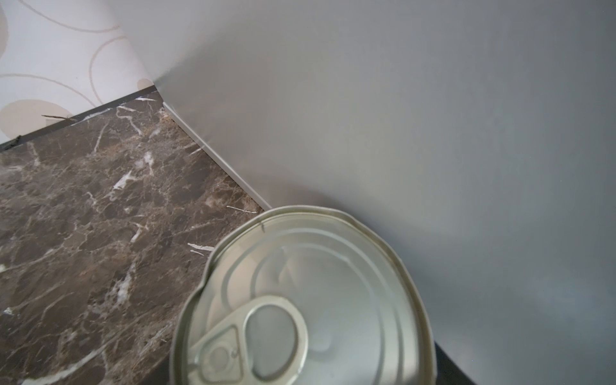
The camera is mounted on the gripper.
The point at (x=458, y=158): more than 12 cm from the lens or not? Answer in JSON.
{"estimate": false}
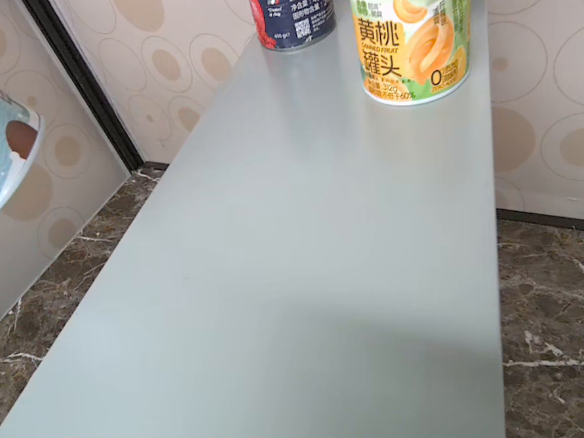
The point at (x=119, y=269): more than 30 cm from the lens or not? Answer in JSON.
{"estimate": false}
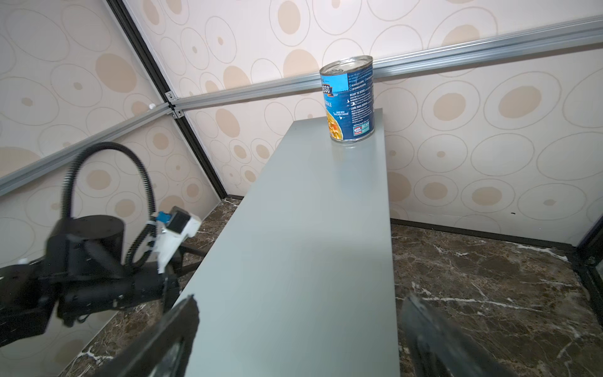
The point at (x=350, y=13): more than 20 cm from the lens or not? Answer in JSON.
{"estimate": true}
